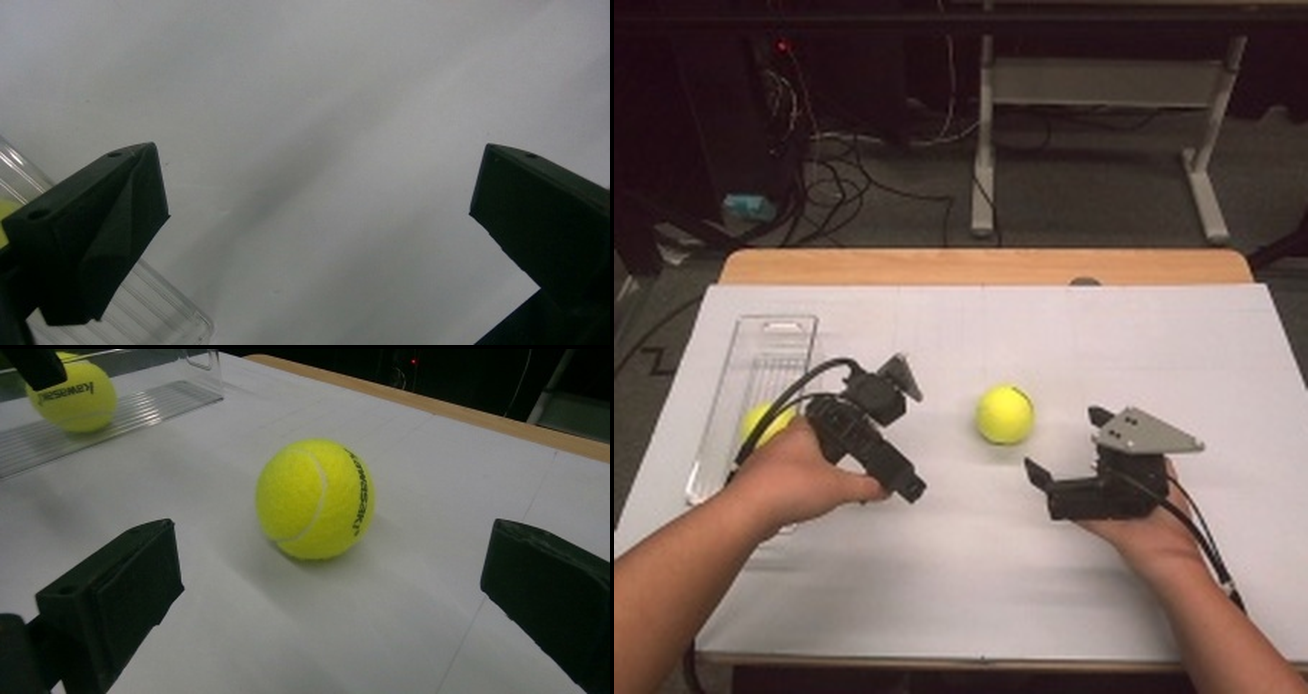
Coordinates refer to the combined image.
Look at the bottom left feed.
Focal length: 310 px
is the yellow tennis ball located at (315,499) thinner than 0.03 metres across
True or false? false
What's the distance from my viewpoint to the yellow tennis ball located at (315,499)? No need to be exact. about 15 centimetres
